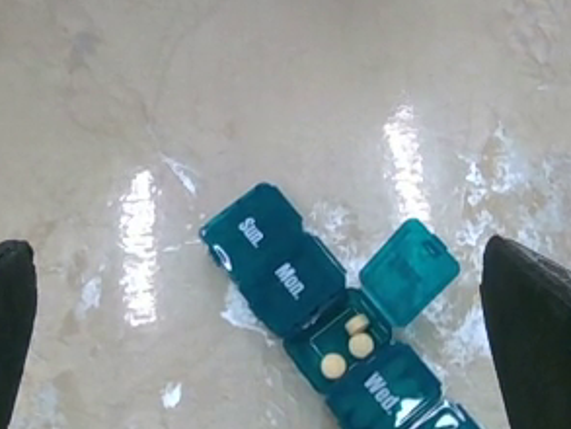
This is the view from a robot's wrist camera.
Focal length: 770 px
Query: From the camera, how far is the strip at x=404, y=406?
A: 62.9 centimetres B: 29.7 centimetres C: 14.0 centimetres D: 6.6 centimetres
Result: B
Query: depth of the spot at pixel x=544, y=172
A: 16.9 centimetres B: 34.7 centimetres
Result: B
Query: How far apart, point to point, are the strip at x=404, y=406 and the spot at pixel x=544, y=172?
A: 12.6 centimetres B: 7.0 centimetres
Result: A
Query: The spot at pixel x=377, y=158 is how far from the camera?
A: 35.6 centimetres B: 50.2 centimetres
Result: A
